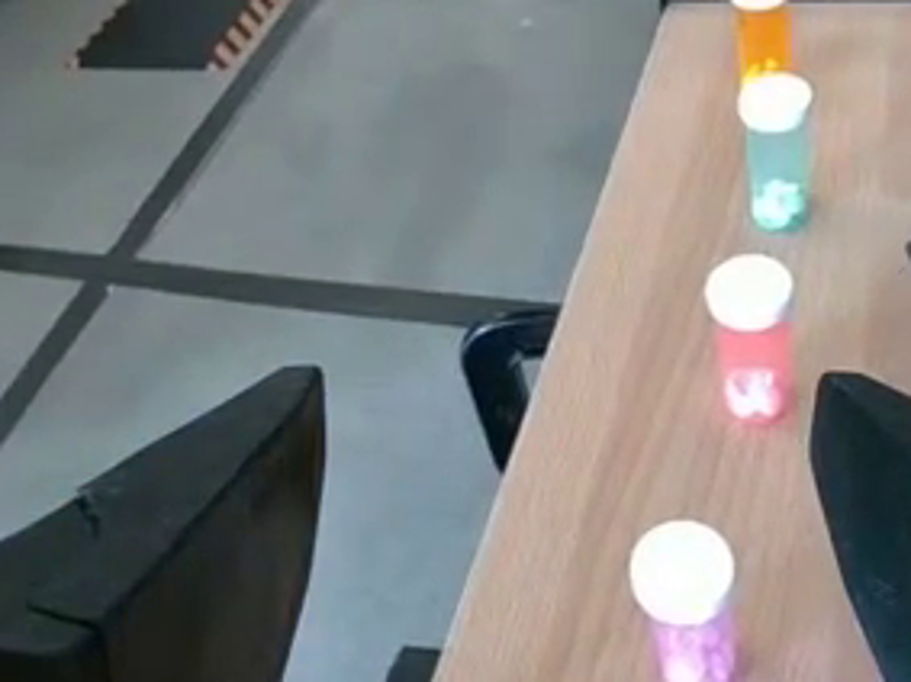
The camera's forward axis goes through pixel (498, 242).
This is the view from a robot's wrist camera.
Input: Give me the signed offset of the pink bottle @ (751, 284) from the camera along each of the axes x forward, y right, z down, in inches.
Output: (13.1, 3.2, 0.6)
